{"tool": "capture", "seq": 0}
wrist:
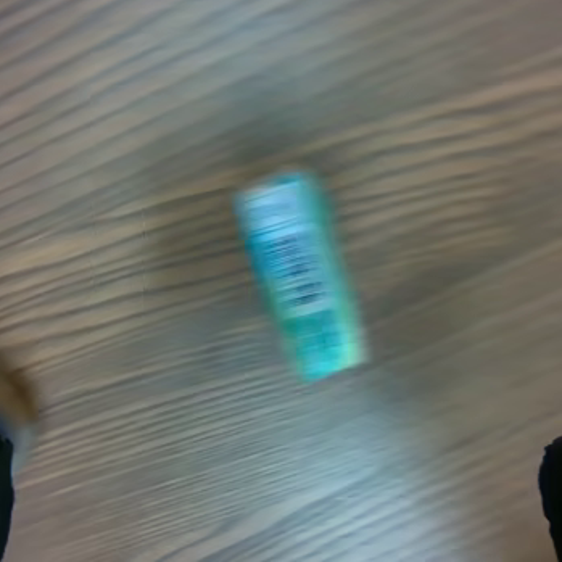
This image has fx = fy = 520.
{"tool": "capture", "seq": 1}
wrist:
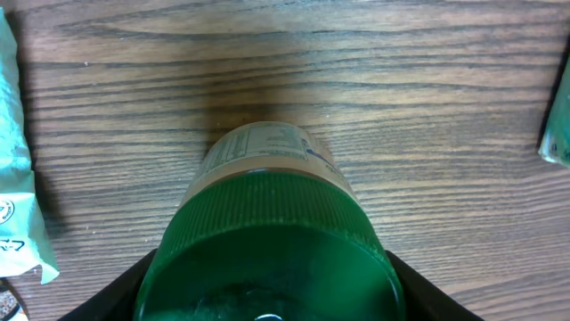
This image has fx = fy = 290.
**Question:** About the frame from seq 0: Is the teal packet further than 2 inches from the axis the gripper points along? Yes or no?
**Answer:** No

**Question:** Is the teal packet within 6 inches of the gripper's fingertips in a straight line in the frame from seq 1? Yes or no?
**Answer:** Yes

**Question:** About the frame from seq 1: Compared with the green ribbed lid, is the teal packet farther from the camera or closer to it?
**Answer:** Farther

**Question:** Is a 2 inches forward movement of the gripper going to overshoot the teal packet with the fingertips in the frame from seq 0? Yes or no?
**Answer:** No

